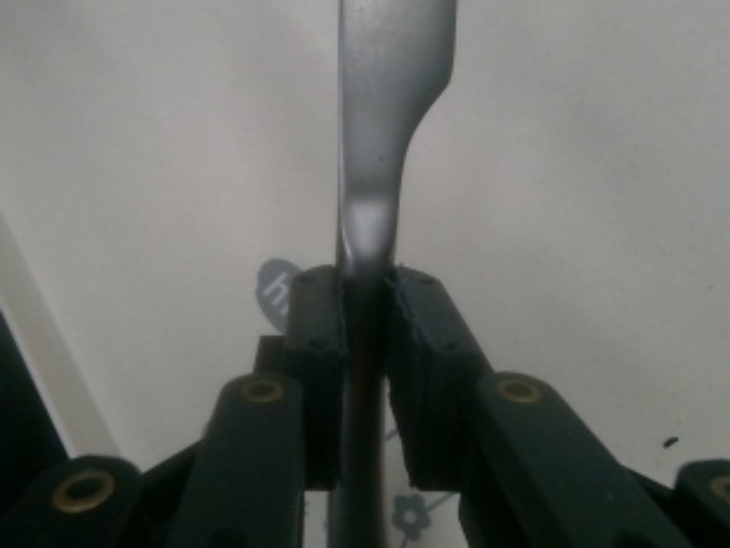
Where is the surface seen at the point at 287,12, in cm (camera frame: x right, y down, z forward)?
(-2.8, -9.5, 18.3)

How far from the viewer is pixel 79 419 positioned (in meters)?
0.16

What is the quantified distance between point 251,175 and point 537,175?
0.304 ft

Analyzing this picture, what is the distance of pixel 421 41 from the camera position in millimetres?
74

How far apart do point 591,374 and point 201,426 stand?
0.12 meters

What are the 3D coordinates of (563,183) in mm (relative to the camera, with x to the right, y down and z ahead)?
(59, -27, 161)

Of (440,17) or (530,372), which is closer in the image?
(440,17)

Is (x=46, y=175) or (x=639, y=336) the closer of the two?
(x=639, y=336)

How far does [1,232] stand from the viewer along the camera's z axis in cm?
18.2

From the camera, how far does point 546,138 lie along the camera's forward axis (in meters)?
0.16

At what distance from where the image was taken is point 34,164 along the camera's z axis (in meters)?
0.19

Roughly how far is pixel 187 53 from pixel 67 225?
7.9cm

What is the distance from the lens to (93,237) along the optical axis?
180mm

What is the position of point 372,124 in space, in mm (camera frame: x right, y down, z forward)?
(1, -22, 75)

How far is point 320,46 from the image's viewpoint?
0.589 feet

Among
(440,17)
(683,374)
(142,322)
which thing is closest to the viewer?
(440,17)

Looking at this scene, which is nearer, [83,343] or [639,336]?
[639,336]

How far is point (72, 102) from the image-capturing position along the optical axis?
190mm

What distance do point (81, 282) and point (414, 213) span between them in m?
0.12

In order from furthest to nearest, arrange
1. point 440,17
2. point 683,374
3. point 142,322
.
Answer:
point 142,322 → point 683,374 → point 440,17

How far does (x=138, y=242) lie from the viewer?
177mm

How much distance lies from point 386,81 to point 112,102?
15.6 cm

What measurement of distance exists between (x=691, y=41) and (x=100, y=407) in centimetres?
22.1
